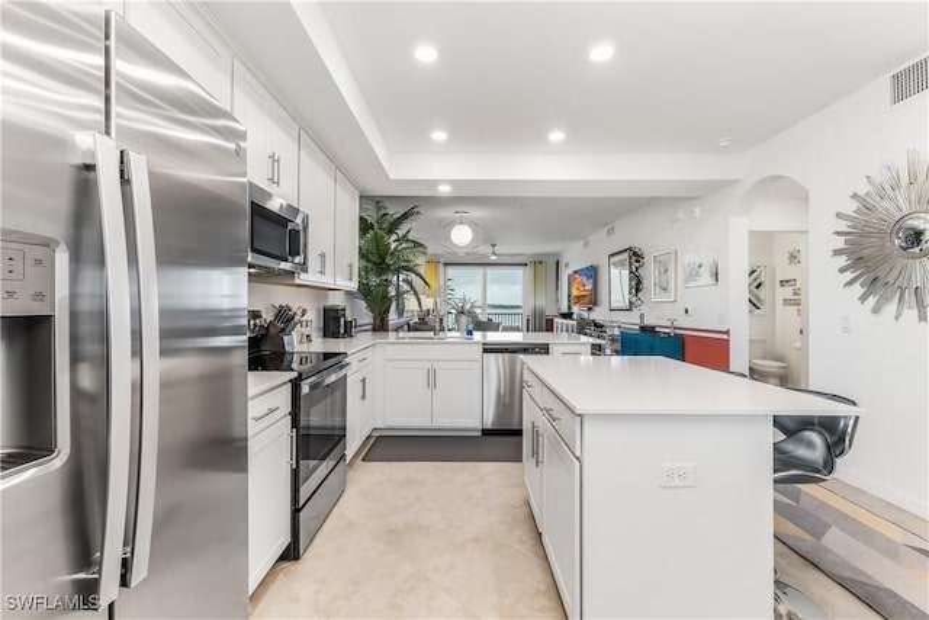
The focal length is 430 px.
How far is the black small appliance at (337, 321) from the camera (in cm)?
398.2
